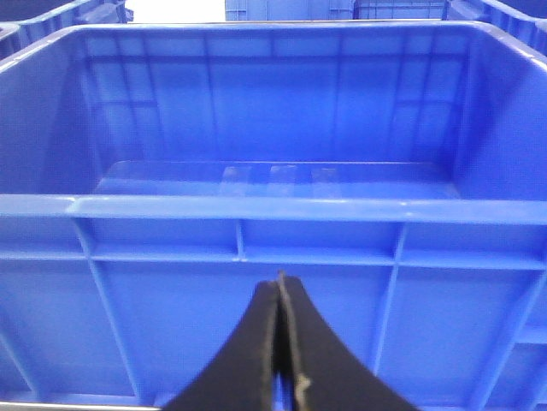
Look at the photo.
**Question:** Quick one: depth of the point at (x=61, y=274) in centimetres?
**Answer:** 19.8 cm

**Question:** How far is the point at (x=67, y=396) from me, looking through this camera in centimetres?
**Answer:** 26.0 cm

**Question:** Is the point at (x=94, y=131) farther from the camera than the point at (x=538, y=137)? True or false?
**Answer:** True

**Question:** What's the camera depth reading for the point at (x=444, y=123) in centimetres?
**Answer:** 47.8 cm

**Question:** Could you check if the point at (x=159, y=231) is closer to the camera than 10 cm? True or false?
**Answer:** False

